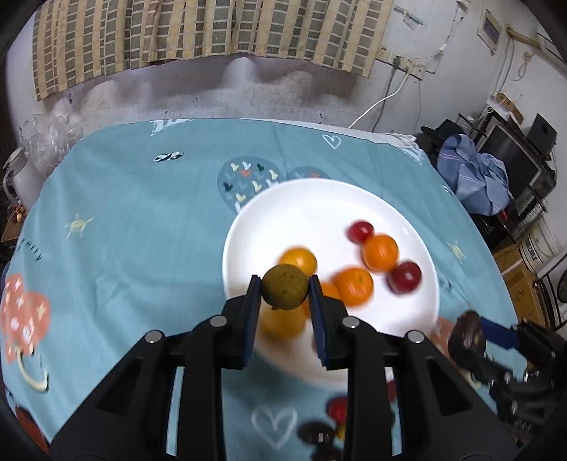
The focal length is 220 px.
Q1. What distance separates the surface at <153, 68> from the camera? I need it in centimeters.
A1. Around 57 centimeters

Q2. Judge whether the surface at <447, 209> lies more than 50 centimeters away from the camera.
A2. No

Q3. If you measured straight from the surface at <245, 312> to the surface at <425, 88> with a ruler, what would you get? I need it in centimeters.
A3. Around 130 centimeters

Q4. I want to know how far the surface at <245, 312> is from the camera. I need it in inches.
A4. Around 3 inches

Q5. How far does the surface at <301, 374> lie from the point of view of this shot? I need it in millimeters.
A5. Around 142 millimeters

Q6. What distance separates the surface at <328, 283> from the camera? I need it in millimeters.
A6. Around 193 millimeters

